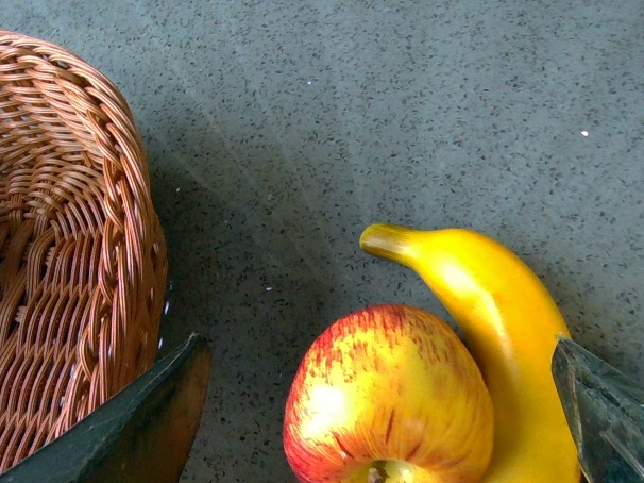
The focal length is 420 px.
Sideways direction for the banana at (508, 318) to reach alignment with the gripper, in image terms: left.
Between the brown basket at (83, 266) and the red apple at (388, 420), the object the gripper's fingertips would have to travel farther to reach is the brown basket.
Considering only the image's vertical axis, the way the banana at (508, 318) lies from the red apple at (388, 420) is up.
